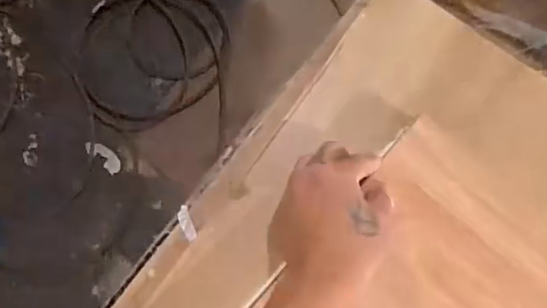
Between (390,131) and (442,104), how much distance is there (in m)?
0.049

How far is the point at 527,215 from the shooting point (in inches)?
19.21

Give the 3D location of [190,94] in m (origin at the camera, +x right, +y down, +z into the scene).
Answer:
(-0.209, -0.149, 1.332)

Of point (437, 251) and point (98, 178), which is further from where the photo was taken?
point (98, 178)

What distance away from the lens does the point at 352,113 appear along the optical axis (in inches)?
19.81

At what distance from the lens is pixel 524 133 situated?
0.504 m

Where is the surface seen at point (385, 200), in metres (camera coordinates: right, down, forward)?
(0.085, 0.036, 0.454)

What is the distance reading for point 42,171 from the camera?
1.266m

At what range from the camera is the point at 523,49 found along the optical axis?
1.742ft

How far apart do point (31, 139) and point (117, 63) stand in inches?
11.06

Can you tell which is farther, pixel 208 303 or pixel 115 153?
pixel 115 153

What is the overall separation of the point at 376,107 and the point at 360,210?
0.146 m

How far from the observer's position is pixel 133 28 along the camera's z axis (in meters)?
1.307

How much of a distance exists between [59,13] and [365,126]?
104.6 cm

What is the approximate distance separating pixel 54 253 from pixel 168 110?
1.480 feet

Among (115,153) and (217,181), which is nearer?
(217,181)

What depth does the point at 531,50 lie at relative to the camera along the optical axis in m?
0.533

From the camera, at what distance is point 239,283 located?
46.0 cm

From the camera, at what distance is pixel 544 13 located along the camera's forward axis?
21.08 inches

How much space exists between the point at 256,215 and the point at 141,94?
3.024 feet

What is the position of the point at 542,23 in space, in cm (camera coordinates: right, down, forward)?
(23.5, -11.8, 53.6)
